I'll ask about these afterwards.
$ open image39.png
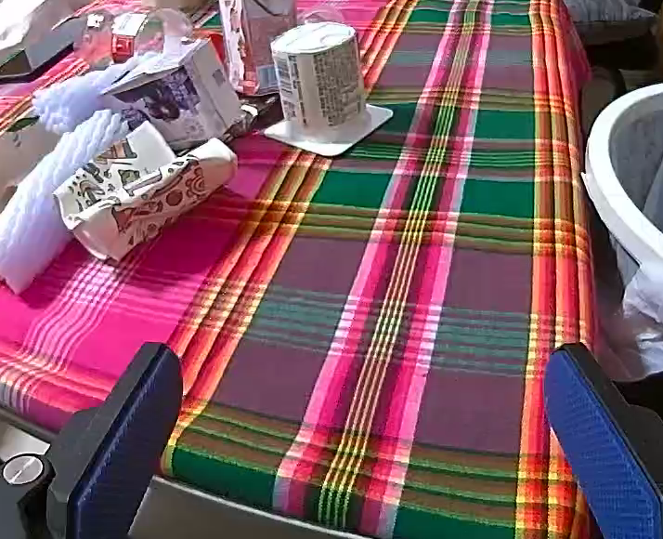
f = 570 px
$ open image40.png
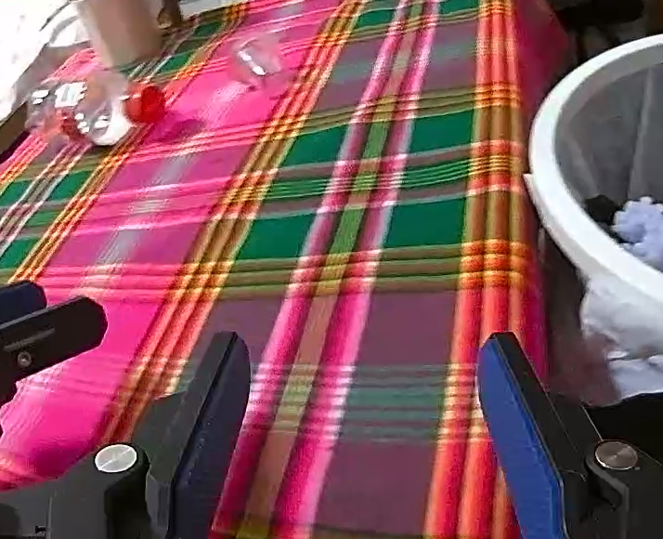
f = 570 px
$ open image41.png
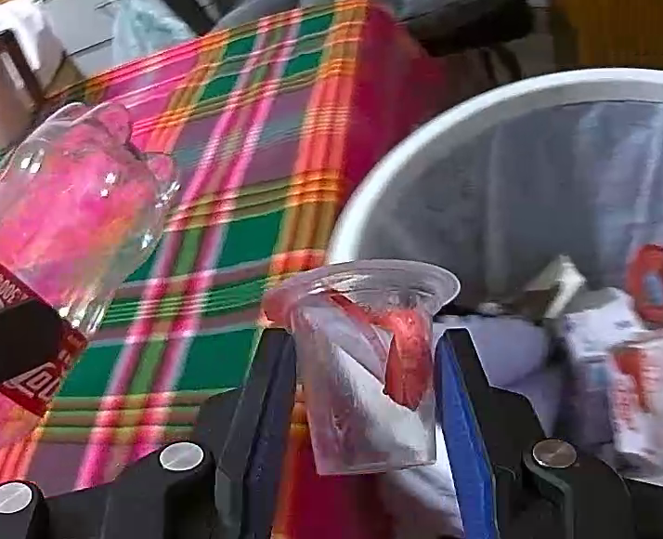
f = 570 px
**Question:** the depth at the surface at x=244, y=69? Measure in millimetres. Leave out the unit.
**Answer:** 455

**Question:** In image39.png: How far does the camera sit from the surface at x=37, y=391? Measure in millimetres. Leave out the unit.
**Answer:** 204

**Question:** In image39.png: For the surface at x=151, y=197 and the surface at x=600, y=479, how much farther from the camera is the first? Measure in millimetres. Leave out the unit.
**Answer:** 165

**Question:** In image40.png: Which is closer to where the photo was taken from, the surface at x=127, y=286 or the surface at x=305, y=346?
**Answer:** surface at x=305, y=346

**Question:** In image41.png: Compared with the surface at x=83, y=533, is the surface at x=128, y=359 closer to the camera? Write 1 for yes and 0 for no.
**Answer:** 0

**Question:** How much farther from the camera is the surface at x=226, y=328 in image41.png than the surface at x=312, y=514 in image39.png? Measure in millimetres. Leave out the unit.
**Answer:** 86

